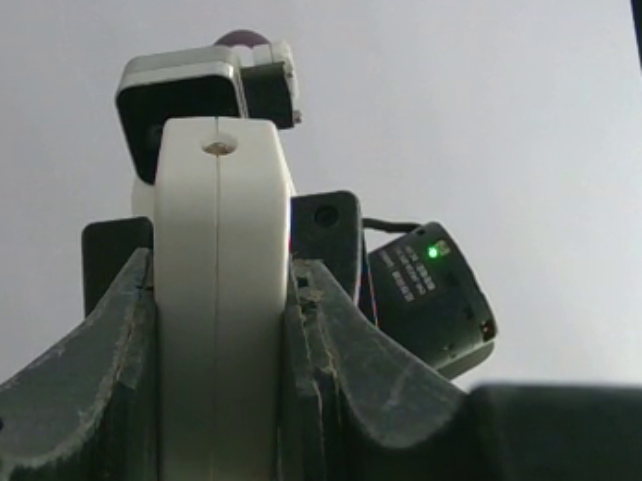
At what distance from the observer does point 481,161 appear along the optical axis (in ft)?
2.995

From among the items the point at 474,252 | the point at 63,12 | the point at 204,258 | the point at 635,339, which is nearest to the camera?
the point at 204,258

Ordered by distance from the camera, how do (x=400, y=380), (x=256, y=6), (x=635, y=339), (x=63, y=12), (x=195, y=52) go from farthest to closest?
(x=635, y=339)
(x=256, y=6)
(x=63, y=12)
(x=195, y=52)
(x=400, y=380)

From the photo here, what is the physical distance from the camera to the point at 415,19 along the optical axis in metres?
0.869

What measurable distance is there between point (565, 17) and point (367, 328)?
2.939 feet

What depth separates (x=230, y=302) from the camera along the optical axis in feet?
0.379

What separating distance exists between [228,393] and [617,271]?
93.6cm

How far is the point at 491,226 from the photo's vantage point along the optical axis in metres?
0.927

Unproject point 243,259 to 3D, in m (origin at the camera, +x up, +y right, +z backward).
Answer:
(-0.003, -0.011, -0.114)

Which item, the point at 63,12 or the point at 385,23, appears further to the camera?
the point at 385,23

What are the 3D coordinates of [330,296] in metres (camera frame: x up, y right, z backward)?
(-0.008, 0.001, -0.123)

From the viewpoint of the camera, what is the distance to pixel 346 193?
249 mm

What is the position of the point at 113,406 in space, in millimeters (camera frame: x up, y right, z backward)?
(-17, -21, -82)

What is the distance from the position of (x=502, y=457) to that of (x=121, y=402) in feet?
0.179

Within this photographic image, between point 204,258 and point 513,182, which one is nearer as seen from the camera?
point 204,258

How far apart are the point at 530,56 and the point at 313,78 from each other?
256 mm

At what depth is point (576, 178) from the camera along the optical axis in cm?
95.1

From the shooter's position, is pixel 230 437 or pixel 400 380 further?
pixel 230 437

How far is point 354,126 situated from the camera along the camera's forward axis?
0.864 meters

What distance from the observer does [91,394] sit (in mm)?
84

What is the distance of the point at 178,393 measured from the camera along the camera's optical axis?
0.390 feet

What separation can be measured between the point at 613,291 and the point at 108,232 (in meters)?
0.843

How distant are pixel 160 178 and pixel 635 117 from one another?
37.24 inches
